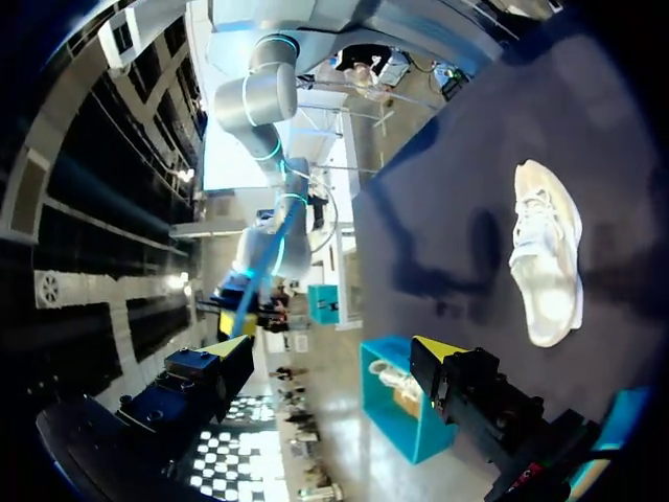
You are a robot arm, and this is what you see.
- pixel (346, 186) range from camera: 2978 mm
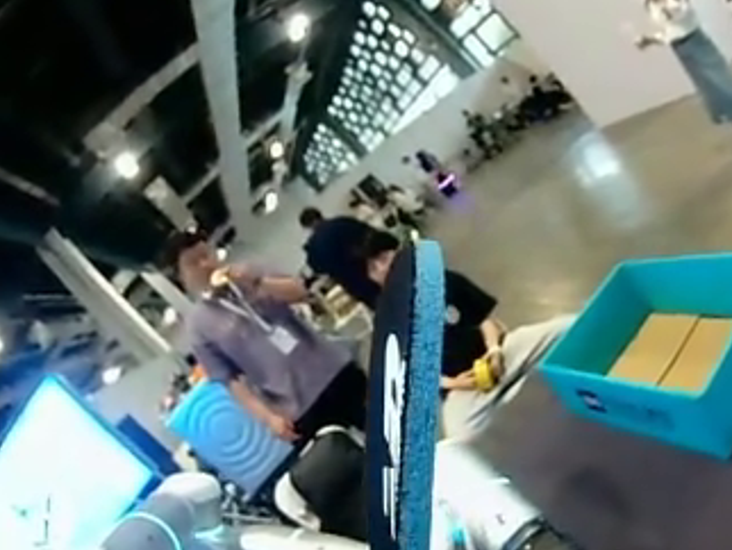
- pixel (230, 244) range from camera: 7607 mm
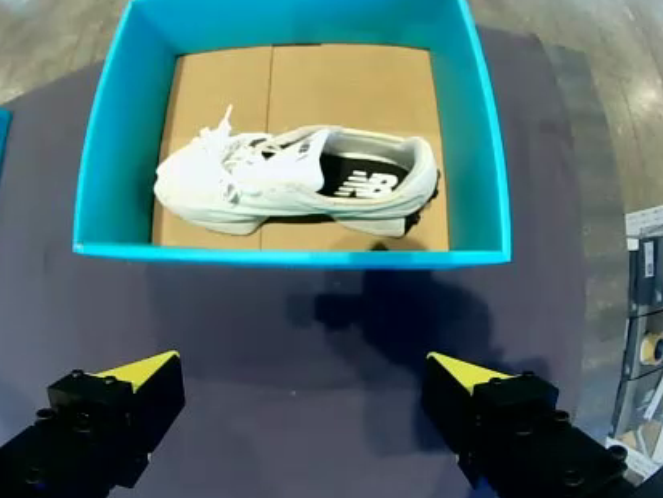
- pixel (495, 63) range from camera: 388 mm
